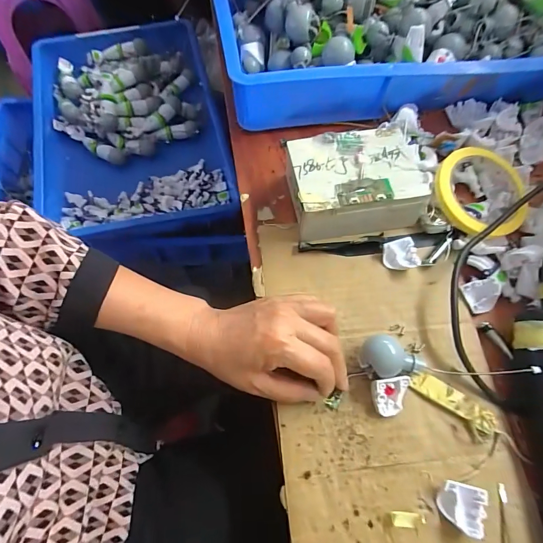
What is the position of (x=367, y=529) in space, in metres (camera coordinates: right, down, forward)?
(0.072, 0.194, 0.272)

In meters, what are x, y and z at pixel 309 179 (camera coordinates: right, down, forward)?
(0.036, -0.089, 0.348)

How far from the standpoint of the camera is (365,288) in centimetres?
35.6

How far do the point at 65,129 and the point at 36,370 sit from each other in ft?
2.43

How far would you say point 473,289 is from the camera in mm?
343

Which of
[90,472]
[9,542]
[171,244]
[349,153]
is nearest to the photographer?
[9,542]

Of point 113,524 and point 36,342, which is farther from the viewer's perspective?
point 113,524

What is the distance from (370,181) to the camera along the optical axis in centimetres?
34.0

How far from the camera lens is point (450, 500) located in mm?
275

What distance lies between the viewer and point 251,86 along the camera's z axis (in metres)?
0.37

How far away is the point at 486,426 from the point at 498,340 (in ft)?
0.26

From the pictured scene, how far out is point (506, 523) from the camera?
275mm

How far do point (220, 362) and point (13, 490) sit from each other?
0.460 feet

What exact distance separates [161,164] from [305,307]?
2.025 ft

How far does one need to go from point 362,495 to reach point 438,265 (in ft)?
0.71

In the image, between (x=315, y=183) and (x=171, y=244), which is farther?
(x=171, y=244)

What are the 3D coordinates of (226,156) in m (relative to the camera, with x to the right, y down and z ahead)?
(-0.100, -0.257, 0.804)

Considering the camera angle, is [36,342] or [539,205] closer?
[36,342]

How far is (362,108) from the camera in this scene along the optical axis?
42.2cm

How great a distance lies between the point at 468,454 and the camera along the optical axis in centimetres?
29.2

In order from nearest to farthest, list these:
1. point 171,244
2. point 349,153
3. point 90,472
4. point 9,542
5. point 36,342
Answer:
point 9,542 → point 36,342 → point 90,472 → point 349,153 → point 171,244

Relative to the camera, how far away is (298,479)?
0.29 m

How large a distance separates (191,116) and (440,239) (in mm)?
679
